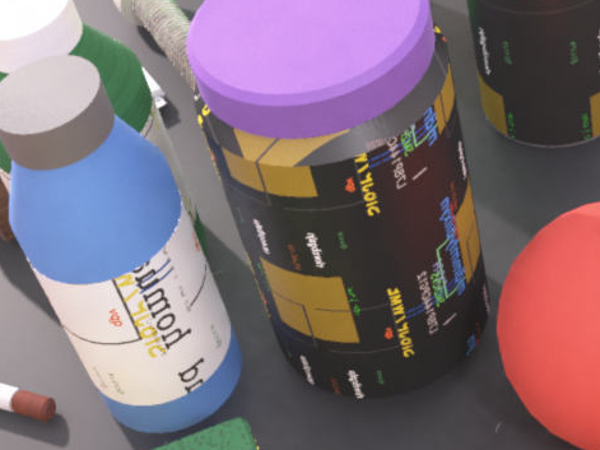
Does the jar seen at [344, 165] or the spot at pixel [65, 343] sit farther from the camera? Looks like the spot at pixel [65, 343].
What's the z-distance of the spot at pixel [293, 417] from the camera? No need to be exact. I'd estimate 406 mm.
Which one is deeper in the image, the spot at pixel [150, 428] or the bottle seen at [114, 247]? The spot at pixel [150, 428] is further.
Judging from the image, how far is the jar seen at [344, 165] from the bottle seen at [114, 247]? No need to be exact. Close to 69 mm.
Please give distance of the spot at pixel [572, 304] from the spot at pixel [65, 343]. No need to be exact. I get 184 mm.
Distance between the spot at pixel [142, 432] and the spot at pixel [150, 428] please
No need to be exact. It's about 4 mm.
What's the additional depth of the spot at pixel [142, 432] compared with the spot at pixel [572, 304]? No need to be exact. 77 mm farther.
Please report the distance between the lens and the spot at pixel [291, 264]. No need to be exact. 359 mm, roughly.
